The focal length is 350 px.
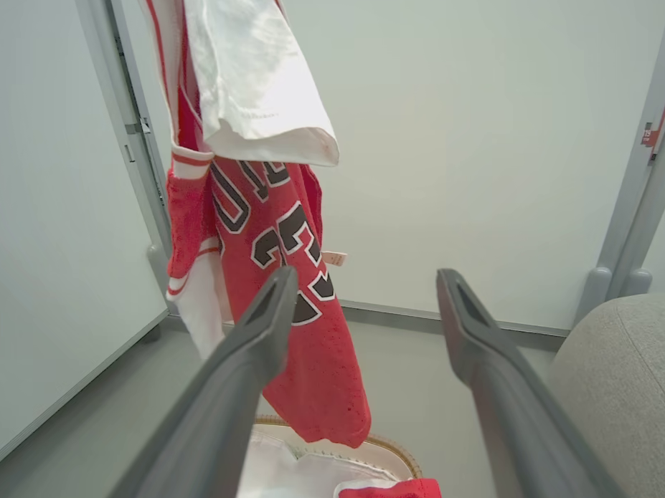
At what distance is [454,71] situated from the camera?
592 mm

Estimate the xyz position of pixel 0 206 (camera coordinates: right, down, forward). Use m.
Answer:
(-0.506, -0.065, 0.549)

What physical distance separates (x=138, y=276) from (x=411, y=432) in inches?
26.40

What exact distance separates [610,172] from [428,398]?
0.53 meters

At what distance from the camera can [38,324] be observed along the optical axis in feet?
1.99

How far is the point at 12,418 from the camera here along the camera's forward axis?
1.855ft

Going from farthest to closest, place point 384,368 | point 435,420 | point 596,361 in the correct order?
point 384,368
point 435,420
point 596,361

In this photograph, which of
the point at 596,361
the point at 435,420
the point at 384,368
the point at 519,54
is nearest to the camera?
the point at 596,361

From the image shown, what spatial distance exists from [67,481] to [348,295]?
0.64 metres

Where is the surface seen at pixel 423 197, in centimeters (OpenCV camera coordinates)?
(18.3, -10.3, 69.6)

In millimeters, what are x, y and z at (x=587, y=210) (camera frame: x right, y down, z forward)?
(463, -72, 602)

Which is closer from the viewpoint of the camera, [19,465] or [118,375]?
[19,465]

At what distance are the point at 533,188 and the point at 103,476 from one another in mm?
925

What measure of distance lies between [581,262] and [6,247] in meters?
0.99

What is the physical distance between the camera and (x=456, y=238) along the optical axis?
70.6 centimetres

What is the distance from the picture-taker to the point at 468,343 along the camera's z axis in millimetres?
78

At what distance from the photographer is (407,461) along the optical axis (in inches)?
16.57

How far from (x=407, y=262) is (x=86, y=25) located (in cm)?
75.6

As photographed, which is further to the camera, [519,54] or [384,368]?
[384,368]

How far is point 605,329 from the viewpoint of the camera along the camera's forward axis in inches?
14.78

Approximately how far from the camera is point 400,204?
718 millimetres

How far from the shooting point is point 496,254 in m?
0.69

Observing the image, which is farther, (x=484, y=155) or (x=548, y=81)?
(x=484, y=155)
